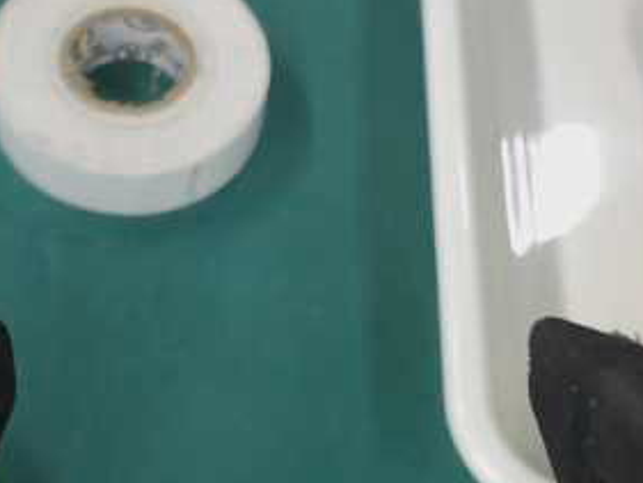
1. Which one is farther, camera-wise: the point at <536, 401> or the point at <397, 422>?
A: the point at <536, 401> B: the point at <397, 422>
B: the point at <397, 422>
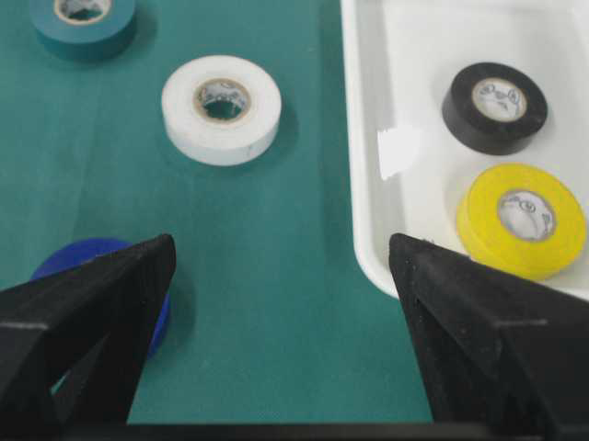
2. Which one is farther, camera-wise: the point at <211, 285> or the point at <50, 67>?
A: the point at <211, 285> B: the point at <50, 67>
B: the point at <50, 67>
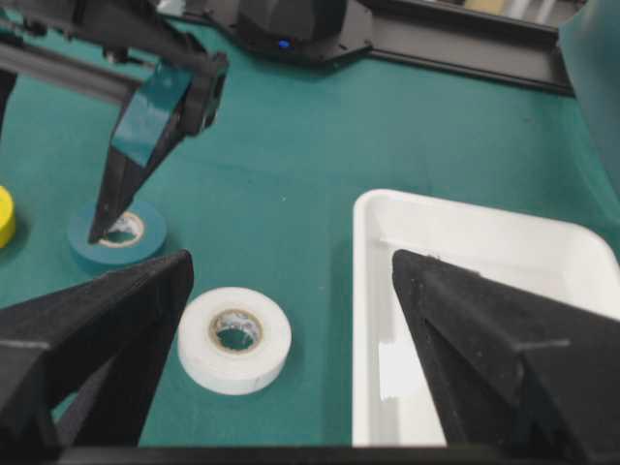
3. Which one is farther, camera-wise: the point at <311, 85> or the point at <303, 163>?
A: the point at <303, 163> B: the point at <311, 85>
B: the point at <311, 85>
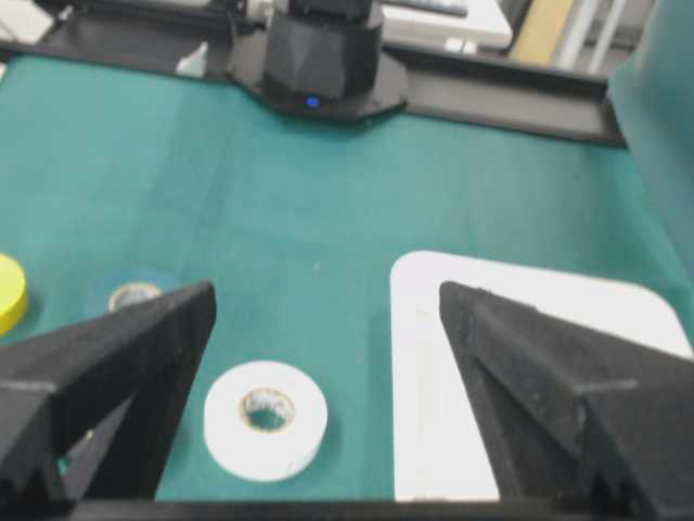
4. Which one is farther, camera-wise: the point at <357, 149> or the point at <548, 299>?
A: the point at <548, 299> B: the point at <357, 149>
B: the point at <357, 149>
